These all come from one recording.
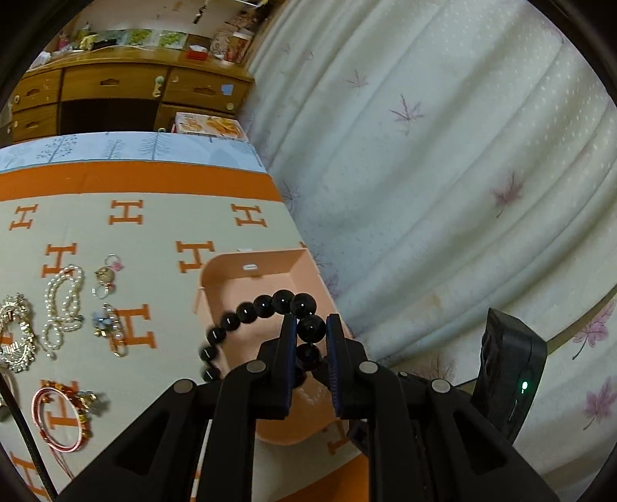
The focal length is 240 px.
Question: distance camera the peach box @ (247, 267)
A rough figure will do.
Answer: 0.24 meters

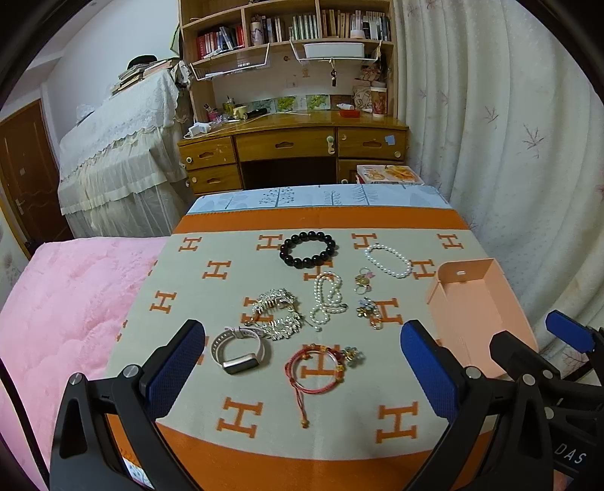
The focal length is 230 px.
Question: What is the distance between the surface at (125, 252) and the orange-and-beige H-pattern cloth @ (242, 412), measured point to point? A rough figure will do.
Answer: 0.76 meters

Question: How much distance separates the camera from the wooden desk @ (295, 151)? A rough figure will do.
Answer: 1.04 meters

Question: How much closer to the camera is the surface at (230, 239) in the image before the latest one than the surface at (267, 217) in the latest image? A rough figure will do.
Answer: 0.20 meters

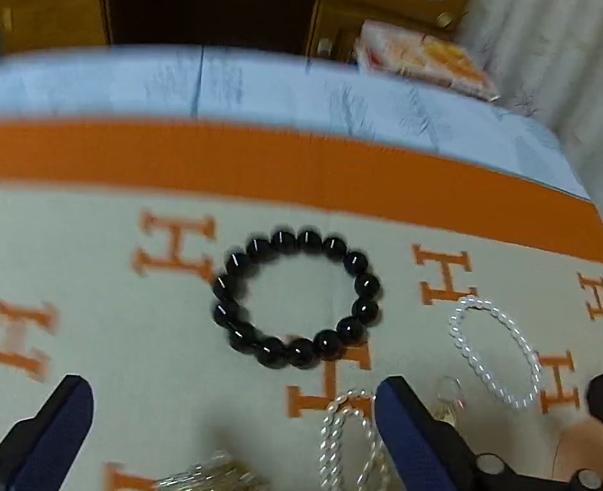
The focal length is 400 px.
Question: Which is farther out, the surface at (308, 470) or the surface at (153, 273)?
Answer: the surface at (153, 273)

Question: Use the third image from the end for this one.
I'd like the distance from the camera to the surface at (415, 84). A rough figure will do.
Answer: 0.26 meters

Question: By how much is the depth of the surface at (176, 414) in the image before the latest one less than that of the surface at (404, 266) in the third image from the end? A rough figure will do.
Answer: 0.10 meters

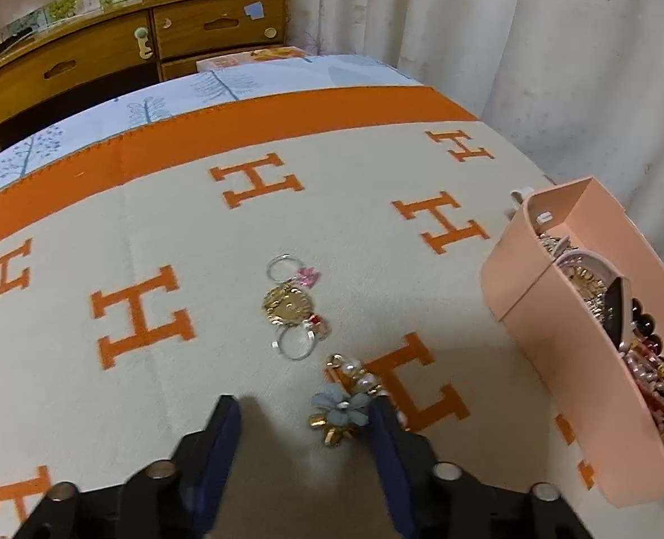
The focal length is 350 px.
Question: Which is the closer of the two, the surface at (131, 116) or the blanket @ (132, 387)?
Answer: the blanket @ (132, 387)

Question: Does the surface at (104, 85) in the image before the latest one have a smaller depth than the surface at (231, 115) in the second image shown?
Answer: yes

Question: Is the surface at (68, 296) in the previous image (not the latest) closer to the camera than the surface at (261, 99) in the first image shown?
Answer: yes

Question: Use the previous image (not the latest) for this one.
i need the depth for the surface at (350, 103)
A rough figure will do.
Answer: 0.34 meters

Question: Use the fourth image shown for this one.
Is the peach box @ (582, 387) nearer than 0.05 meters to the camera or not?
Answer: no

